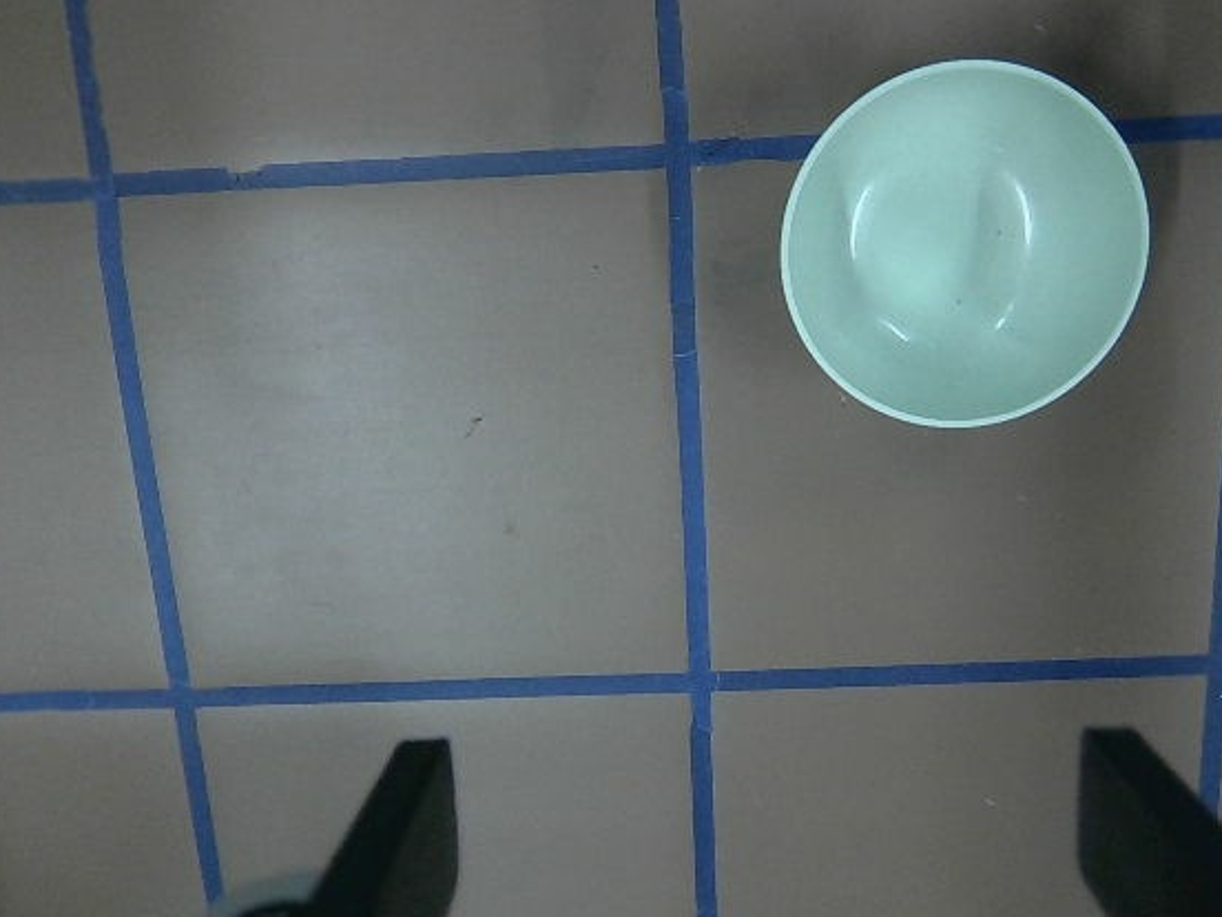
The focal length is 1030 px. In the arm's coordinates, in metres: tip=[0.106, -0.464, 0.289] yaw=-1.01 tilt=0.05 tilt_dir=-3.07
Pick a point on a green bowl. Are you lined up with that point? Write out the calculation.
Green bowl: pixel (968, 218)
Going straight down, the gripper lands at: (731, 423)
Offset right in the picture ≈ 0.099 m
Offset up in the picture ≈ 0.086 m
Picture right, in the arm's axes = (cos(yaw), sin(yaw)) = (cos(-1.01), sin(-1.01)) = (0.532, -0.847)
Picture up, in the arm's axes = (-sin(yaw), cos(yaw)) = (0.847, 0.532)
Move = offset right · picture right + offset up · picture up = 0.099 · (0.532, -0.847) + 0.086 · (0.847, 0.532) = (0.126, -0.038) m
Goal = tip + move = (0.106, -0.464) + (0.126, -0.038) = (0.232, -0.502) m
Distance to move = √(0.126² + (-0.038)²) = 0.132 m
Lined up (within 0.02 m)? 0.132 ≥ 0.02, so no
